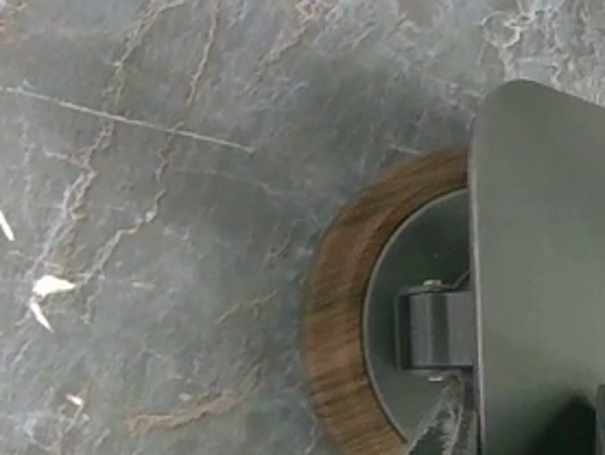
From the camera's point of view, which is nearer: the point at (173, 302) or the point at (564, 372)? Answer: the point at (564, 372)
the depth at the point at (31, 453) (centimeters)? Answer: 22.6 centimetres
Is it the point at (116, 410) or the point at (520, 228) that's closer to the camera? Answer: the point at (520, 228)
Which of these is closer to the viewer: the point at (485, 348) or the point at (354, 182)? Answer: the point at (485, 348)
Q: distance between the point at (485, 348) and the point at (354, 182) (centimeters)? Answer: 11.5 centimetres
